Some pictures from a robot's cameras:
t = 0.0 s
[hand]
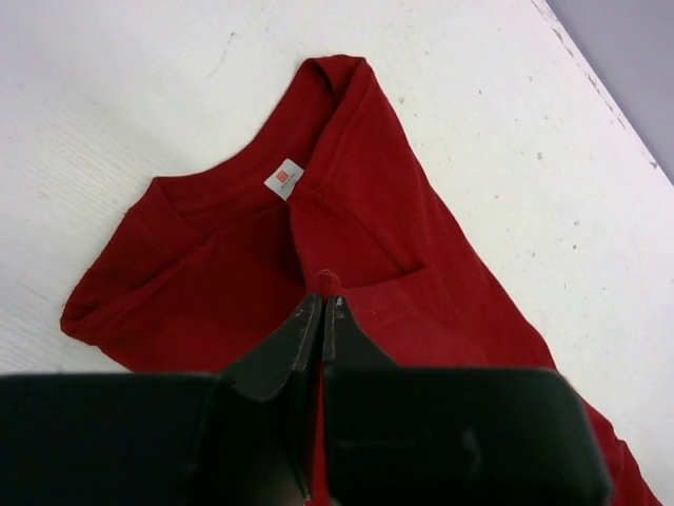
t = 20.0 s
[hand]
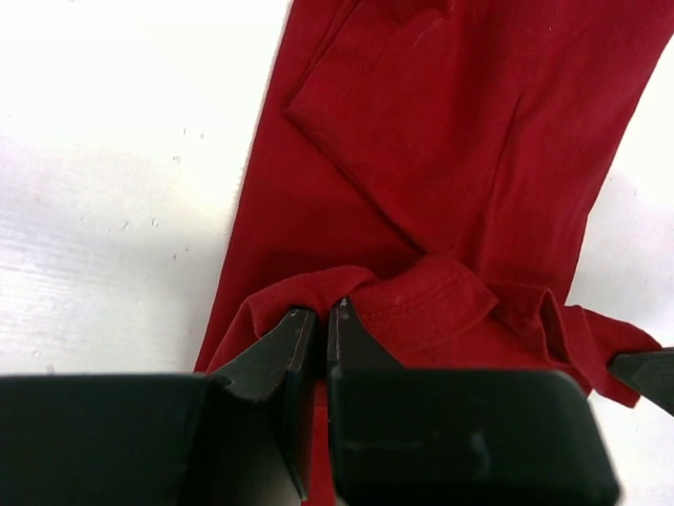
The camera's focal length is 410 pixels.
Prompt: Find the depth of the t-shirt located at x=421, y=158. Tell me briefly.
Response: Depth: 222 mm.

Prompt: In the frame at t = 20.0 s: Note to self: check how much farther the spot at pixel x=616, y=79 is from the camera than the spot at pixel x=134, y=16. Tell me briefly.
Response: 85 mm behind.

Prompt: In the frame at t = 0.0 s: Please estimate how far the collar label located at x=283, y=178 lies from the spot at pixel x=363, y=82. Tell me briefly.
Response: I'd say 102 mm.

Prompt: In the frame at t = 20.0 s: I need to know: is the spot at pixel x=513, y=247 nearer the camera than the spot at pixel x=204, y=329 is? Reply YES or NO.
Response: NO

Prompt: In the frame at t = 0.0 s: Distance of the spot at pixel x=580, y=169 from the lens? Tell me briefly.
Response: Its depth is about 468 mm.

